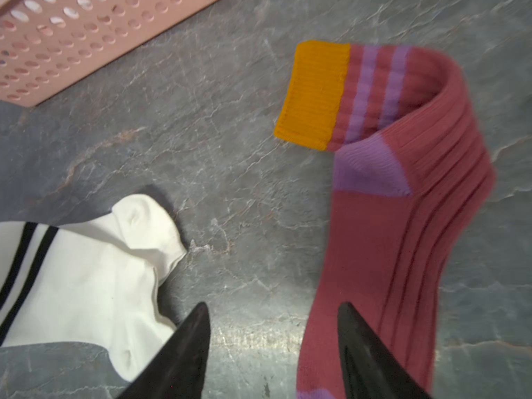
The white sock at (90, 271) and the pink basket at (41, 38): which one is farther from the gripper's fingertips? the pink basket
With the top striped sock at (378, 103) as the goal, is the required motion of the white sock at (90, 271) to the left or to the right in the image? right
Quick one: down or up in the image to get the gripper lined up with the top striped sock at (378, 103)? up
